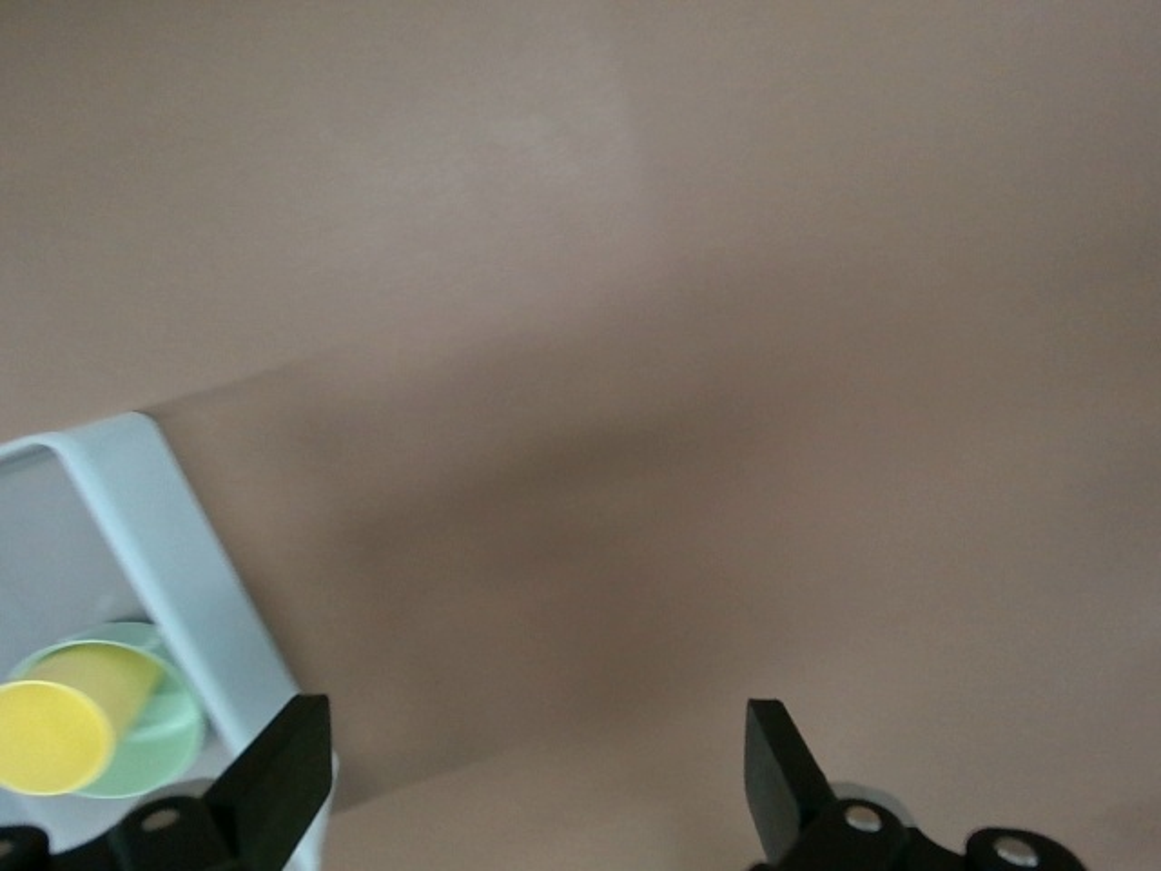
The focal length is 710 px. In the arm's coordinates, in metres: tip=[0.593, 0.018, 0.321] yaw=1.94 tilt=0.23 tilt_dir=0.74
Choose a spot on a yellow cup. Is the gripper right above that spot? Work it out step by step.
Yellow cup: pixel (78, 699)
Spot straight below the gripper: (528, 390)
Gap right in the picture ≈ -0.272 m
Gap up in the picture ≈ -0.152 m
Picture right, in the arm's axes = (cos(yaw), sin(yaw)) = (cos(1.94), sin(1.94)) = (-0.361, 0.933)
Picture up, in the arm's axes = (-sin(yaw), cos(yaw)) = (-0.933, -0.361)
Move = gap right × picture right + gap up × picture up = -0.272 × (-0.361, 0.933) + (-0.152) × (-0.933, -0.361) = (0.240, -0.199) m
New position = tip + move = (0.593, 0.018) + (0.240, -0.199) = (0.833, -0.181) m
Length of the move = √(0.240² + (-0.199)²) = 0.312 m
Lined up (within 0.02 m)? 0.312 ≥ 0.02, so no
